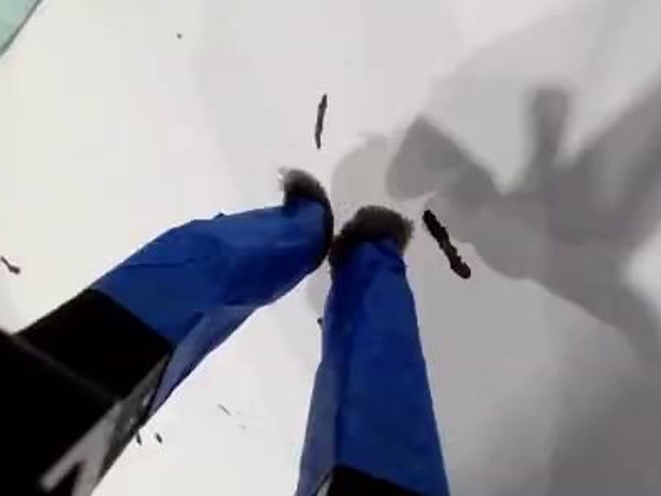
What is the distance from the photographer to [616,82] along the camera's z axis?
0.142 m

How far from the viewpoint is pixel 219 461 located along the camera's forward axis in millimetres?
220

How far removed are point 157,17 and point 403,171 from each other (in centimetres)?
7.5

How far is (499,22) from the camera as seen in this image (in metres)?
0.151

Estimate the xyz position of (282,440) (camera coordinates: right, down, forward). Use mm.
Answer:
(-12, 49, 205)

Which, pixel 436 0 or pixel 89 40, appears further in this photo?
pixel 89 40

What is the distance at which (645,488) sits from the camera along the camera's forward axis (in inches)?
5.98

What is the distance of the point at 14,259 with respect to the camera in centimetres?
25.7

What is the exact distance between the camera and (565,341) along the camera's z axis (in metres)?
0.156

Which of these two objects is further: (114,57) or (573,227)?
(114,57)

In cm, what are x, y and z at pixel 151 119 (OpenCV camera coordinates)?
(-4.5, -3.2, 20.9)

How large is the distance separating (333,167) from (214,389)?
0.242ft

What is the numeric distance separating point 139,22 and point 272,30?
0.042m

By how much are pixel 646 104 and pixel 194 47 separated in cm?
10.4

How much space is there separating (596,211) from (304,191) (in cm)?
6.5

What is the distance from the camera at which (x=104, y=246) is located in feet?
0.754

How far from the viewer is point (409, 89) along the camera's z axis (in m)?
0.164

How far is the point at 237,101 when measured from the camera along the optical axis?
19.1 cm

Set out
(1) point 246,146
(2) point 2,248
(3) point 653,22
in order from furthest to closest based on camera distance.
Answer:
(2) point 2,248 → (1) point 246,146 → (3) point 653,22

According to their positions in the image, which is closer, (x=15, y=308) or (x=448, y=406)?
(x=448, y=406)

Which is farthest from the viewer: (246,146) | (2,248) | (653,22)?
(2,248)

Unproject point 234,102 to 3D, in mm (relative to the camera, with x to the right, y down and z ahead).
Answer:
(-22, -33, 191)
